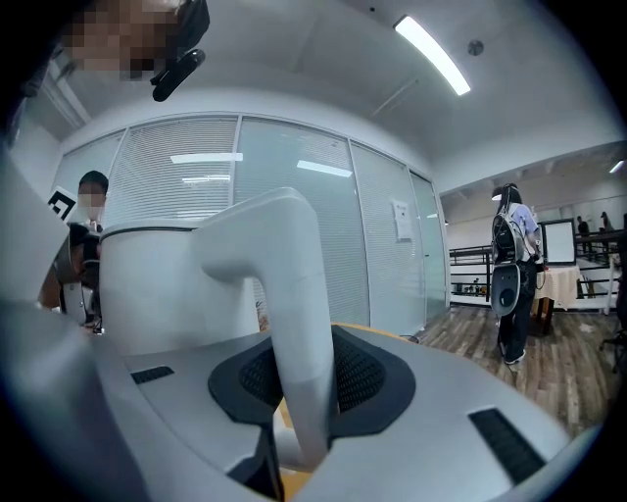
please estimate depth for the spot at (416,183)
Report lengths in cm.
185.7 cm

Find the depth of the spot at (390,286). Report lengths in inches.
54.9 in

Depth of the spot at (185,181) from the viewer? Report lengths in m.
0.738 m

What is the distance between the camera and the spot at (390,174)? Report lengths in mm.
1577 mm

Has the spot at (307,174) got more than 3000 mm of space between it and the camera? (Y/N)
N

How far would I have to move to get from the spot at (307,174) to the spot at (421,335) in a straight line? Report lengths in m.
2.176 m

